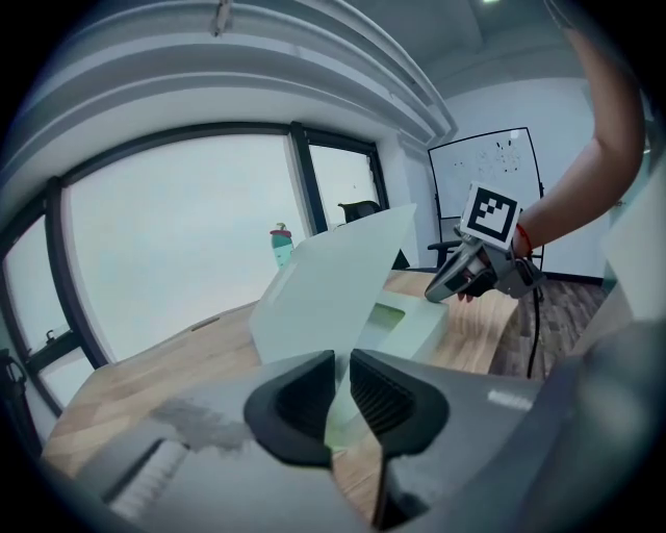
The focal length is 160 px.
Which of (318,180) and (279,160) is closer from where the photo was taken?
(279,160)

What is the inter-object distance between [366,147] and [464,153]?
1.078m

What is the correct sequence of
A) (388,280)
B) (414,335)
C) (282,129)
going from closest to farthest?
(414,335), (388,280), (282,129)

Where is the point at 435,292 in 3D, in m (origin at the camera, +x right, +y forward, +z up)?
(0.154, 0.218, -0.035)

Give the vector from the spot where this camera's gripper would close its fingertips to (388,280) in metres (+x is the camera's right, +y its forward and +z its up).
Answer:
(0.168, 0.402, 0.016)

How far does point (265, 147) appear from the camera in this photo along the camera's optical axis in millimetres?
837

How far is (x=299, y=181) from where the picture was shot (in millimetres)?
982

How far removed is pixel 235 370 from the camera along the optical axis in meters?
0.242

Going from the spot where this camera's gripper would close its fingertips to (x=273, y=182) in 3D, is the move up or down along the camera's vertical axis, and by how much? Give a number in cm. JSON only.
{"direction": "up", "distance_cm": 62.0}

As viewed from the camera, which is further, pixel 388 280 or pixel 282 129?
pixel 282 129

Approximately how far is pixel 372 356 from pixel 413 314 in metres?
0.159

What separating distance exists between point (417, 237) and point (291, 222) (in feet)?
3.914

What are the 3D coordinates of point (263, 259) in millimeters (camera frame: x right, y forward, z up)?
(-446, 910, 60)

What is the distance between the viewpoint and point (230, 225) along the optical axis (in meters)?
0.775

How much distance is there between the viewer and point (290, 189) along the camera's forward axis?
3.224 ft

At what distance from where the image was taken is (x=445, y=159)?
1327 millimetres

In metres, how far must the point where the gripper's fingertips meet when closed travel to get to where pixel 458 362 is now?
0.191

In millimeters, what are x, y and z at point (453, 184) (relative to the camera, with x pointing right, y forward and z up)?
(1305, 1384, 950)

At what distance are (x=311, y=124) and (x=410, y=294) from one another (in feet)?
4.255

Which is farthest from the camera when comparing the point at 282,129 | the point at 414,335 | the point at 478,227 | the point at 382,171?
the point at 382,171

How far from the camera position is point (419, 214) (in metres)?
1.455

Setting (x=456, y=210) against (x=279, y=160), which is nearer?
(x=279, y=160)

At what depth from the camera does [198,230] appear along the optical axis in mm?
669

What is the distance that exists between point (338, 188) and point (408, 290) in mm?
1053

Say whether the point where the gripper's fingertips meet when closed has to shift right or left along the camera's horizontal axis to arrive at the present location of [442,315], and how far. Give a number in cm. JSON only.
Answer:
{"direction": "right", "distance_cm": 14.7}

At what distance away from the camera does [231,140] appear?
69.8 cm

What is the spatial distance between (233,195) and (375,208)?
91.6cm
